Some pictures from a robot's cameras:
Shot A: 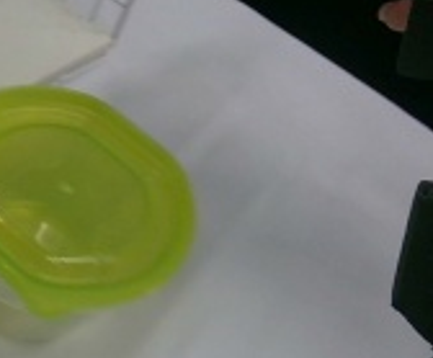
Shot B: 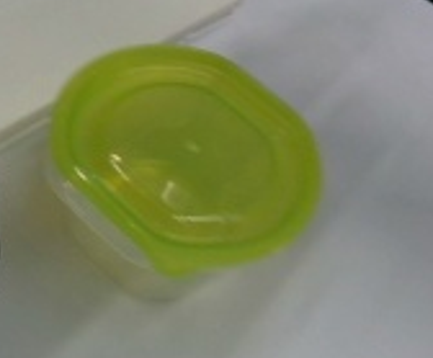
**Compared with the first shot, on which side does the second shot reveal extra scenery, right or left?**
left

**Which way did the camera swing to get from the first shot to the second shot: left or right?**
left

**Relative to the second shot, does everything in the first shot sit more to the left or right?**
left

